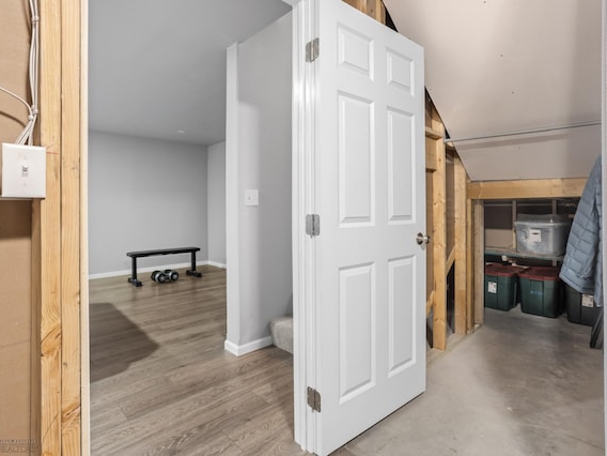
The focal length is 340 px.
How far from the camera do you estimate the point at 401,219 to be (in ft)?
6.14

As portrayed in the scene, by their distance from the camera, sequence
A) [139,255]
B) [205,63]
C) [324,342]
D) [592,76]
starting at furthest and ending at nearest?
[139,255] → [205,63] → [592,76] → [324,342]

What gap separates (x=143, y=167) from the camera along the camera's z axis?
6379 millimetres

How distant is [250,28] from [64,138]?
229 cm

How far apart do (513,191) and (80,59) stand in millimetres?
3009

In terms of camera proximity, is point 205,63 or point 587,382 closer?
point 587,382

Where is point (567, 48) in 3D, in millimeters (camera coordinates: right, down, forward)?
(1405, -950, 1780)

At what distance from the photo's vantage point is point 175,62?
3.35 metres

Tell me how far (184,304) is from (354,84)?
10.9ft

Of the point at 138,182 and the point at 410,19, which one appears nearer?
the point at 410,19

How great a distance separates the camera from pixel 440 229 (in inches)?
102

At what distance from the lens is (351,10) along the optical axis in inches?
63.1

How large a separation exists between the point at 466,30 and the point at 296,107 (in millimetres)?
1170

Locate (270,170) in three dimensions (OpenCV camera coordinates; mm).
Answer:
(-263, -466, 2816)

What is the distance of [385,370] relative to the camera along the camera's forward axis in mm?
1769

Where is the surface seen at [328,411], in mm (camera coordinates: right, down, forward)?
(113, 811, 1521)

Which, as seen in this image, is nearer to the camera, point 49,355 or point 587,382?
point 49,355

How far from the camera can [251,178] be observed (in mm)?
2715

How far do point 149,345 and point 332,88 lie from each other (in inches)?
97.0

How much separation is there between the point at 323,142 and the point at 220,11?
1.67m

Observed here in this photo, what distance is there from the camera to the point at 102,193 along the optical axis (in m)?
5.95

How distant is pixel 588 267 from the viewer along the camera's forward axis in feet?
5.58

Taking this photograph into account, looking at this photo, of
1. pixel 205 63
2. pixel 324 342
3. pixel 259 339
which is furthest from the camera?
pixel 205 63
